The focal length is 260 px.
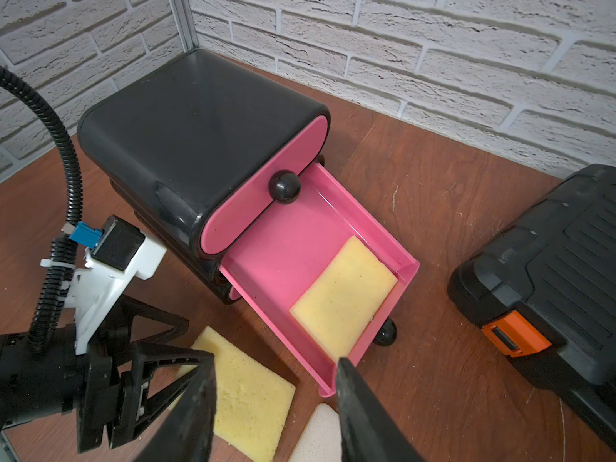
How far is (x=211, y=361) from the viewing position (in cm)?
25.8

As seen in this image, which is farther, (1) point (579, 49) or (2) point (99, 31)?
(2) point (99, 31)

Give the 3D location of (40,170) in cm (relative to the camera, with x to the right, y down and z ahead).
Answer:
(-48.9, -10.3, 41.5)

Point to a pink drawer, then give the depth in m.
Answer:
[288,248], 0.312 m

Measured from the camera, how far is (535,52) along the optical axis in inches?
15.66

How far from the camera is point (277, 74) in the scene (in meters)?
0.613

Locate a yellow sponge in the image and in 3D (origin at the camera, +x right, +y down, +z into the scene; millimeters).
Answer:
(347,292), at (41, 63, 296)

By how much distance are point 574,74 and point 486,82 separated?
9.6cm

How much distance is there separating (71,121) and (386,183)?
2.255 feet

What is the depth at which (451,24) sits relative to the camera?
0.415m

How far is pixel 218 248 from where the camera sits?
238 mm

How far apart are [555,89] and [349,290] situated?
415mm

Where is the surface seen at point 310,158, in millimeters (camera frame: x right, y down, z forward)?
(1, -80, 305)

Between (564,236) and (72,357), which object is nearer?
(72,357)

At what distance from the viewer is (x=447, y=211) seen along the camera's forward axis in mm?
436

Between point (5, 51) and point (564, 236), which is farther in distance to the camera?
point (5, 51)

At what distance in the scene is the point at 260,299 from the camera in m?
0.276

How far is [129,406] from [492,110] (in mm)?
608

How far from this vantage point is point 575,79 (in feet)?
1.314
